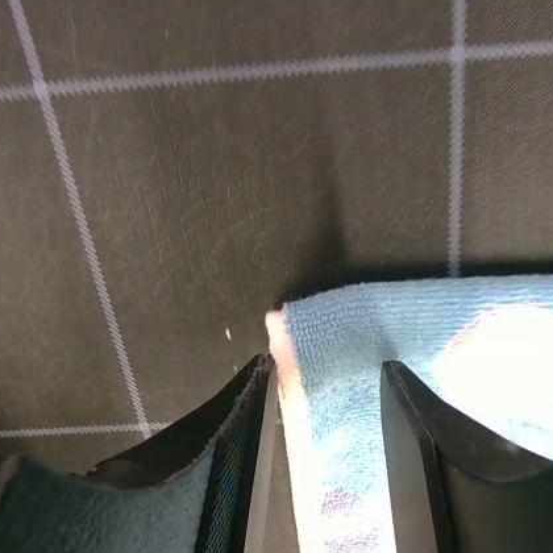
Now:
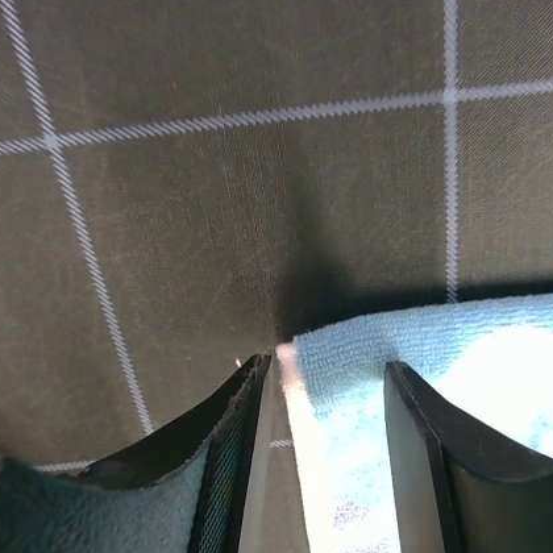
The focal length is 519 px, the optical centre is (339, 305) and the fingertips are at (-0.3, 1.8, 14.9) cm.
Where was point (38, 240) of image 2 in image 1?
[27, 193]
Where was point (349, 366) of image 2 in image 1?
[341, 333]
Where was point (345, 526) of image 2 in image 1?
[333, 513]
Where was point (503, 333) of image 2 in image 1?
[505, 312]
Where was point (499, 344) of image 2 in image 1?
[500, 324]
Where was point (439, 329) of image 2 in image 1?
[435, 303]
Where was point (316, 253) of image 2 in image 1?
[311, 219]
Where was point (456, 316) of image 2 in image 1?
[454, 290]
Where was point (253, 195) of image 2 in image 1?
[246, 154]
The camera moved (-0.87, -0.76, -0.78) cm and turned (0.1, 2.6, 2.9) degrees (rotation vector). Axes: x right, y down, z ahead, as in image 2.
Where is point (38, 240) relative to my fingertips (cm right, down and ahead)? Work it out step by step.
Same point in image 1: (27, 193)
Lens distortion: small
Without the rotation = (27, 193) rotated by (-0.1, -2.6, -2.9) degrees = (-11, 208)
Parallax in x = -11 - 38 = -49 px
Pixels from centre = -11 - 339 = -350 px
Depth = (focal length * move right - pixels from centre * move ahead) / parallax = (519 * (-0.87) - (-350) * (-0.78)) / (-49) = (-451.53 - 273) / (-49) = -724.53 / (-49) = 14.8 cm
Right of the camera = (x - centre x) * depth / focal length = (38 - 339) * 14.8 / 519 = -8.6 cm
Down from the camera = (y - centre y) * depth / focal length = (240 - 305) * 14.8 / 519 = -1.9 cm
From the fingertips = (right, down, depth) - fingertips = (-8.6, -1.9, 14.8) - (-0.3, 1.8, 14.9) = (-8.3, -3.7, -0.1) cm
Is that point where the fingertips would close? no
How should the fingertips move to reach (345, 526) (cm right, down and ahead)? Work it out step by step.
Same point in image 1: (333, 513)
Lens distortion: small
Without the rotation = (333, 513) rotated by (-0.1, -2.6, -2.9) degrees = (320, 515)
Parallax in x = 320 - 345 = -25 px
Pixels from centre = 320 - 339 = -19 px
Depth = (focal length * move right - pixels from centre * move ahead) / parallax = (519 * (-0.87) - (-19) * (-0.78)) / (-25) = (-451.53 - 14.82) / (-25) = -466.35 / (-25) = 18.7 cm
Right of the camera = (x - centre x) * depth / focal length = (345 - 339) * 18.7 / 519 = 0.2 cm
Down from the camera = (y - centre y) * depth / focal length = (526 - 305) * 18.7 / 519 = 8.0 cm
From the fingertips = (right, down, depth) - fingertips = (0.2, 8.0, 18.7) - (-0.3, 1.8, 14.9) = (0.5, 6.2, 3.8) cm
Is that point where the fingertips would close? no
